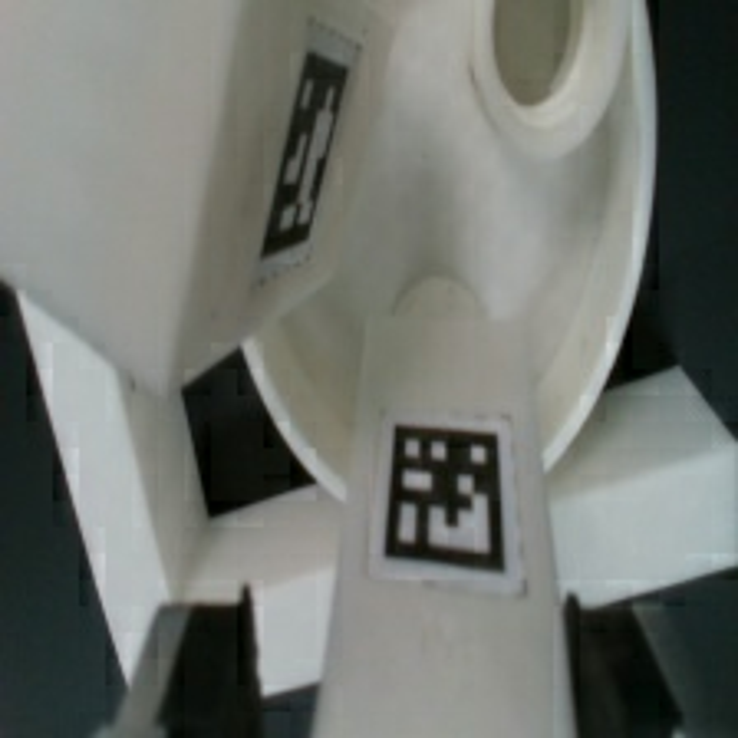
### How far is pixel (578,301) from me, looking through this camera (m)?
0.135 m

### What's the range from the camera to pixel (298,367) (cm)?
14.3 cm

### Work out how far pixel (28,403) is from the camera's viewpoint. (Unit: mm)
167 mm

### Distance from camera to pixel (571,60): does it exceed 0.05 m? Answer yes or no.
Yes

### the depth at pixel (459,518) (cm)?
9.3 cm

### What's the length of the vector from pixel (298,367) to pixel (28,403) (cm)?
9.4 cm

